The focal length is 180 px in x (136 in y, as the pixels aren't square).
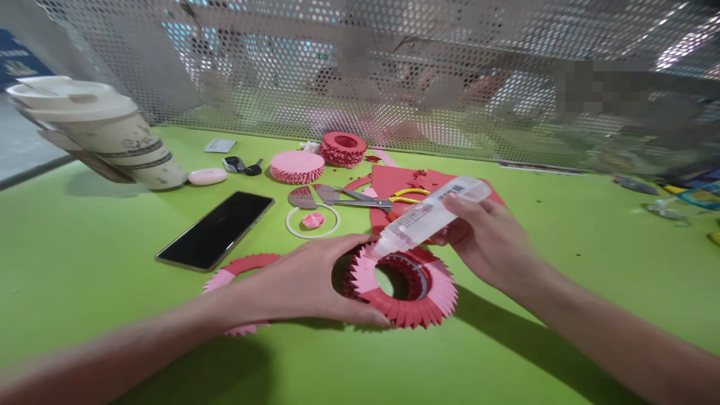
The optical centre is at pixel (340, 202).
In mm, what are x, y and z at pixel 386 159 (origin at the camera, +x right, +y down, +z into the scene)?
(128, -156, 488)

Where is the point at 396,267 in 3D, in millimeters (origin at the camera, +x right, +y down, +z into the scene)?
(79, 121, 248)

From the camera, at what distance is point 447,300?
0.571 ft

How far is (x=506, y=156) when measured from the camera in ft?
1.888

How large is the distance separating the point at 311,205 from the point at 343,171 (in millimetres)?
155

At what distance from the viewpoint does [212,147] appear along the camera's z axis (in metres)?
0.424

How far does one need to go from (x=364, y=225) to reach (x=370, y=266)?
121 millimetres

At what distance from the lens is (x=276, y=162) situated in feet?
1.170

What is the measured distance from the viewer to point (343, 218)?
1.023 ft

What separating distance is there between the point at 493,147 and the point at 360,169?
51.9 cm

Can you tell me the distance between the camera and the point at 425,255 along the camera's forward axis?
0.210m

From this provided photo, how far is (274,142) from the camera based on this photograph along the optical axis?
18.70 inches

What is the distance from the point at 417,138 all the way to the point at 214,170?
0.574 meters

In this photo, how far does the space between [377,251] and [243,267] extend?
0.173 m

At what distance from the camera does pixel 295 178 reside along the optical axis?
352 millimetres

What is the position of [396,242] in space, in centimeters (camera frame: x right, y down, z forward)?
(6.0, 5.6, 18.8)

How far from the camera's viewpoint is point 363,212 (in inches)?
12.79
